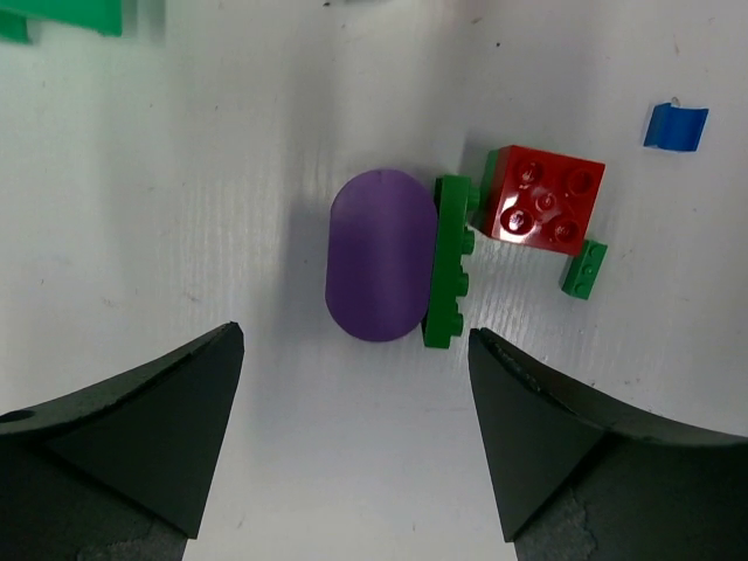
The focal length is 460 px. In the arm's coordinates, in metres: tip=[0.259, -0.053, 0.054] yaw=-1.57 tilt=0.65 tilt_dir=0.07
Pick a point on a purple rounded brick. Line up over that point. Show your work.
Purple rounded brick: pixel (382, 215)
Where the gripper would land: (359, 319)
Error right in the image ≈ 0.007 m
Error up in the image ≈ 0.037 m
Image right, in the arm's axes = (cos(yaw), sin(yaw)) = (cos(-1.57), sin(-1.57)) = (0.001, -1.000)
Image up, in the arm's axes = (-sin(yaw), cos(yaw)) = (1.000, 0.001)
Move = error right * image right + error up * image up = 0.007 * (0.001, -1.000) + 0.037 * (1.000, 0.001) = (0.037, -0.007) m
New position = tip + move = (0.259, -0.053) + (0.037, -0.007) = (0.296, -0.060) m
Length of the move = sqrt(0.037^2 + (-0.007)^2) = 0.038 m
Lined up before the move (within 0.02 m)? 0.038 >= 0.02, so no
